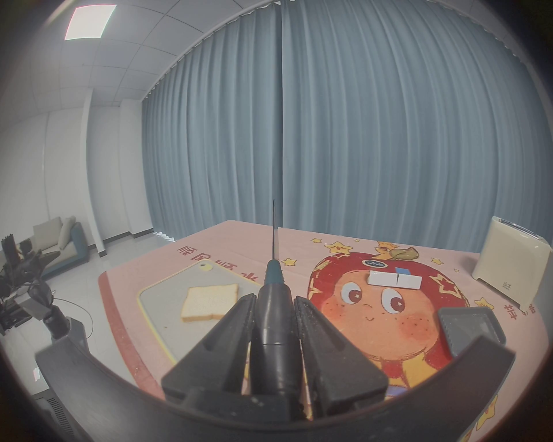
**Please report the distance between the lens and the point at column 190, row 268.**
32.9 centimeters

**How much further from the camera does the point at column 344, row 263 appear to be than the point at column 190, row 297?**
12.3 centimeters

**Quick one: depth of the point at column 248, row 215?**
133.0 centimeters

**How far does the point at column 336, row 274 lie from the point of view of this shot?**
31.0 centimeters

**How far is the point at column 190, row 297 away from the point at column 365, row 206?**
100.3 centimeters

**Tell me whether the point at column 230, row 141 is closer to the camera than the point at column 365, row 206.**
no

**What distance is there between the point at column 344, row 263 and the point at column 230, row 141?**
130.6 centimeters

